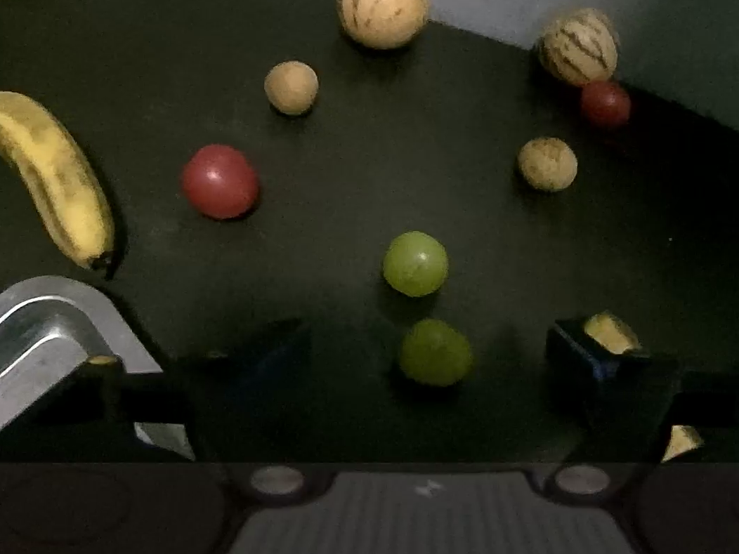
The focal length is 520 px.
- Could you tell me the width of the green grape at x=414, y=265, in metres? Tell me briefly.
- Roughly 0.026 m.
- Between the banana at x=4, y=123 and the small tan ball-shaped fruit at x=383, y=2, which is nearer the lens? Answer in a sentence.
- The banana is closer to the camera.
